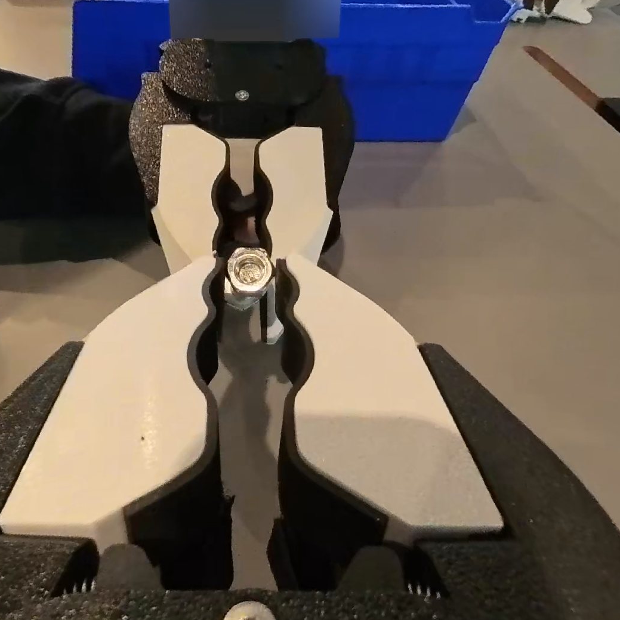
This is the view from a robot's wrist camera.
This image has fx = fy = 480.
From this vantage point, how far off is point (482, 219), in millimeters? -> 344 mm from the camera.
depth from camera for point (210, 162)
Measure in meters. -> Looks like 0.186 m.
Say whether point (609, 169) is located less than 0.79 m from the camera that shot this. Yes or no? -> yes
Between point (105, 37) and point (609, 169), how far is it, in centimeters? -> It's about 38.2 cm.
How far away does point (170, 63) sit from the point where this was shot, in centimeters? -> It's about 20.0 cm away.
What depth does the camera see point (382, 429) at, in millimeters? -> It's about 78 mm away.
